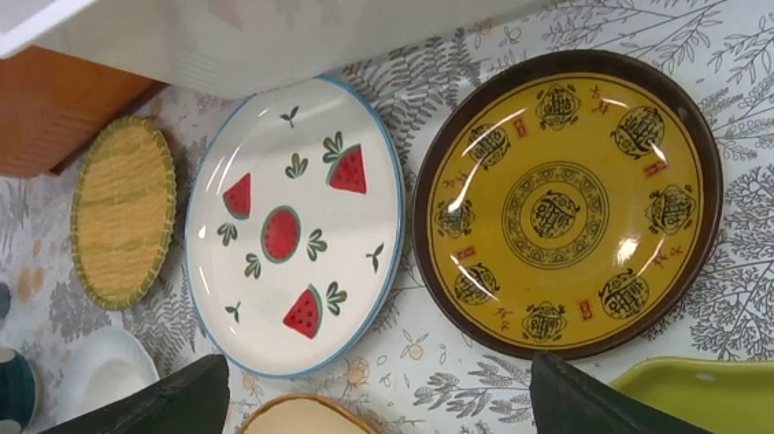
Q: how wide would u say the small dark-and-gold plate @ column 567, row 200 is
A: Approx. 14.9 centimetres.
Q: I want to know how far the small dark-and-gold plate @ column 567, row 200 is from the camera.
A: Approx. 26.8 centimetres.
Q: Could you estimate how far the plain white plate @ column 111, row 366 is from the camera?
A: Approx. 47.6 centimetres.
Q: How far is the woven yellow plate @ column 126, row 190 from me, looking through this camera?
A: Approx. 50.7 centimetres.
